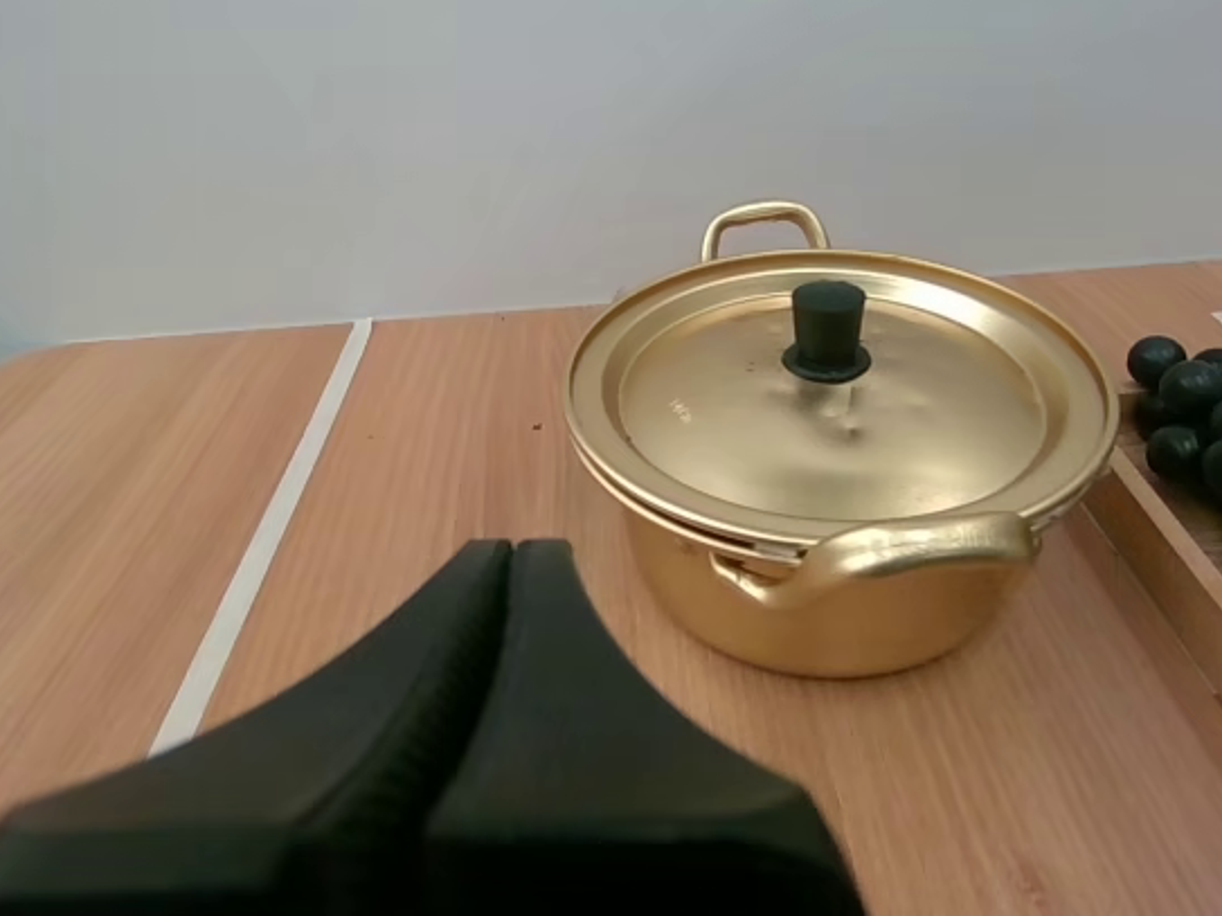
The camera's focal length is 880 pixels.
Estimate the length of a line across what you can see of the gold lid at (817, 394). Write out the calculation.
Physical size ≈ 16.4 cm
Edges: (607, 311), (1075, 496)
Size in the image = sqrt((1075 - 607)^2 + (496 - 311)^2) = 503 px
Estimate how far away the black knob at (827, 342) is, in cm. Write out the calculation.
Physical size ≈ 3.1 cm
Edges: (827, 280), (827, 381)
Size in the image = 381 - 280 = 101 px
Depth = focal length * physical size / size in the image = 880 * 3.1 / 101 = 27.0 cm
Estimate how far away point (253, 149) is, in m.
0.446
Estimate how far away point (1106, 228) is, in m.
0.477
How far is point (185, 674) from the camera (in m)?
0.287
